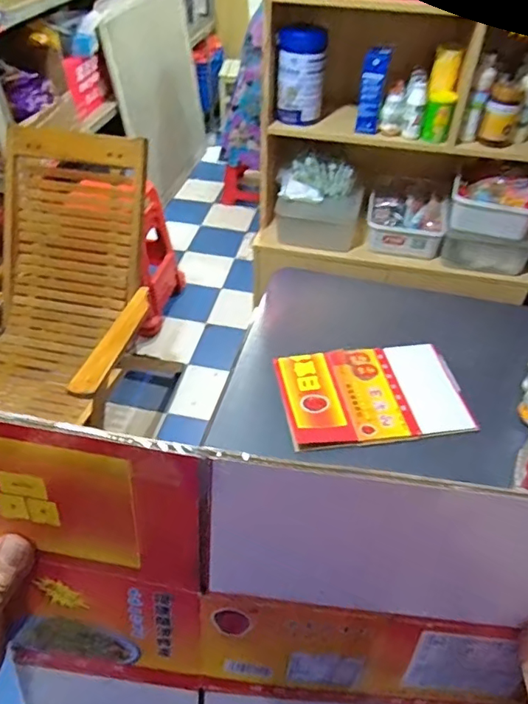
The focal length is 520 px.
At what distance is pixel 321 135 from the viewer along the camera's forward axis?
1.471m

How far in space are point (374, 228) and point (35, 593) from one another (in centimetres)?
144.1

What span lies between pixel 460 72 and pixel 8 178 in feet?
4.295

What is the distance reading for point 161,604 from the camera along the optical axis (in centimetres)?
30.1

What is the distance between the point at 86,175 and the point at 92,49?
26.72 inches

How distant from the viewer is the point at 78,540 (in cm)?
28.3

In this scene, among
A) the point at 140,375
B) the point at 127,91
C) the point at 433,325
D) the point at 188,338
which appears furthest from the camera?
the point at 127,91

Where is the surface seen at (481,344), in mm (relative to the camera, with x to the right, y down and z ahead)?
(417, -15, 1008)

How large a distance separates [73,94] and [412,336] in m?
1.708

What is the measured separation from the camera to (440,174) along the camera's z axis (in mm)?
1597

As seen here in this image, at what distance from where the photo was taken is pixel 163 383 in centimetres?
192.6

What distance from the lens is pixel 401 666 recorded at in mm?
310

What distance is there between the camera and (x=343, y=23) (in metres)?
1.347

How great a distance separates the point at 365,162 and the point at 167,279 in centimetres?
90.1

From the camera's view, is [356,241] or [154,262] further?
[154,262]

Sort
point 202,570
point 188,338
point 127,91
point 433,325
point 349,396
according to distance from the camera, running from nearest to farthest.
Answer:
1. point 202,570
2. point 349,396
3. point 433,325
4. point 188,338
5. point 127,91

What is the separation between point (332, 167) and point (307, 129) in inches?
5.35

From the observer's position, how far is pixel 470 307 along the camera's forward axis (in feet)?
3.399

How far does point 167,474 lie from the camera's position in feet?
0.779

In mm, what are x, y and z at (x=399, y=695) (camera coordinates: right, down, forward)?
(86, 218, 334)

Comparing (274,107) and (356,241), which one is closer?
(274,107)

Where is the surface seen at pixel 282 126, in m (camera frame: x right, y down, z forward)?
(0.053, -0.636, 1.481)

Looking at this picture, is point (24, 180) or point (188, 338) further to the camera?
point (188, 338)
